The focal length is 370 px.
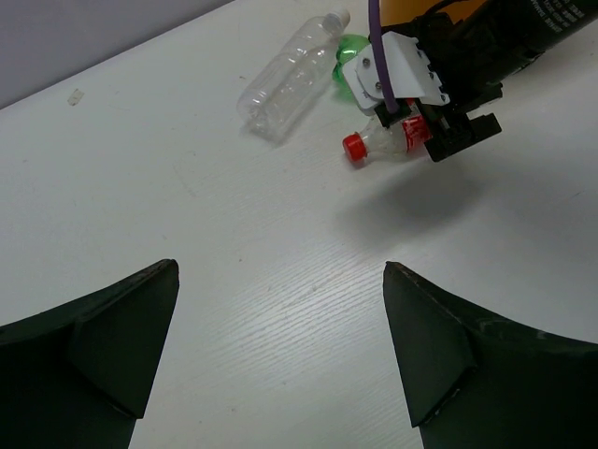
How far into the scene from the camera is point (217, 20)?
589mm

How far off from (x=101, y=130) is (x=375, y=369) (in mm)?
484

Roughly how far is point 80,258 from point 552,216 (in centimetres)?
54.1

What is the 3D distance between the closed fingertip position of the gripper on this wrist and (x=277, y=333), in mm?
245

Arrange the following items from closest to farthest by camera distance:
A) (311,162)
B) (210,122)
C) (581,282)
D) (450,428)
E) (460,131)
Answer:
(450,428)
(460,131)
(581,282)
(311,162)
(210,122)

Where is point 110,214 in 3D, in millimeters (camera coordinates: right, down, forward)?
(-231, -17, 465)

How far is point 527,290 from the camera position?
35.9 centimetres

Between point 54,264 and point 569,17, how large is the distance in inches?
21.68

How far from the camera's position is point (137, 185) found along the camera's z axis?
477 mm

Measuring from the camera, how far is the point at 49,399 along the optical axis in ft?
0.238

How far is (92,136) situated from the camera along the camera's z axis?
1.721ft

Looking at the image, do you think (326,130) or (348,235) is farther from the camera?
(326,130)

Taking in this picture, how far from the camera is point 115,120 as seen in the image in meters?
0.531

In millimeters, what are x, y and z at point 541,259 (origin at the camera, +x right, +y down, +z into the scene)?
(254, 32, 369)

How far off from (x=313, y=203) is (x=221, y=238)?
4.51 inches

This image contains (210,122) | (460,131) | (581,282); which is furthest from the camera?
(210,122)

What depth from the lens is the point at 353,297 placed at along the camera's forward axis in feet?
1.249

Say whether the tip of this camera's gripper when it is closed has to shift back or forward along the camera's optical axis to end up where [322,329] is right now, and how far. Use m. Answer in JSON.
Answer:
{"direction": "forward", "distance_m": 0.223}

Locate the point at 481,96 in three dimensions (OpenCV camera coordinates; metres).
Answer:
(0.160, -0.111, 0.306)

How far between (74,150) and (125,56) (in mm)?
182

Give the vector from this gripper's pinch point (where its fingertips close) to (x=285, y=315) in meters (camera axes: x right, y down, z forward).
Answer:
(-0.002, 0.074, 0.233)

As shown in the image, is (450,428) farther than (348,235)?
No

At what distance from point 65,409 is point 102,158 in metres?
0.497

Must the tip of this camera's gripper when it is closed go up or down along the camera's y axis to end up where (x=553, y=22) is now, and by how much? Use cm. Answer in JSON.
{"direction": "up", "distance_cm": 15.5}

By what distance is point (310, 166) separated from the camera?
453mm

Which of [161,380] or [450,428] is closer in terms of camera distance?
[450,428]

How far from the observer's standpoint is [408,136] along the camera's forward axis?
40.3cm
